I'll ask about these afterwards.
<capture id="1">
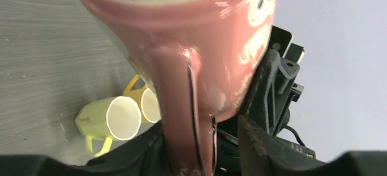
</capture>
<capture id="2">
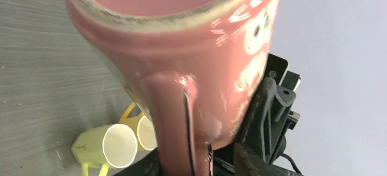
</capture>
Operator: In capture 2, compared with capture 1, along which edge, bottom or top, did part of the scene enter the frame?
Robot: Top
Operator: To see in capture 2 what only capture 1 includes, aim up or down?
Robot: Down
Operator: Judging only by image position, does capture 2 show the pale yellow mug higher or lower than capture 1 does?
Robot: Lower
